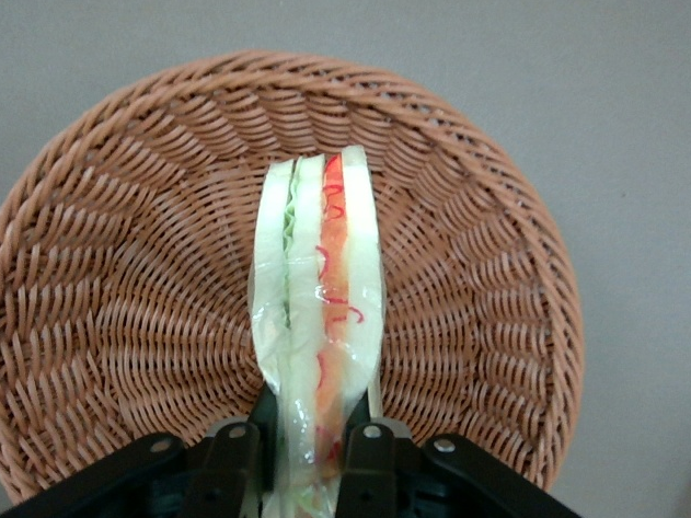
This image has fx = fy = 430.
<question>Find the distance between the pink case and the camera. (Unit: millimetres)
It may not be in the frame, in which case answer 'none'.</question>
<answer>none</answer>
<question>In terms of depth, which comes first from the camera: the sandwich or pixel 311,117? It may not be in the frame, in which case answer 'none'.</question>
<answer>sandwich</answer>
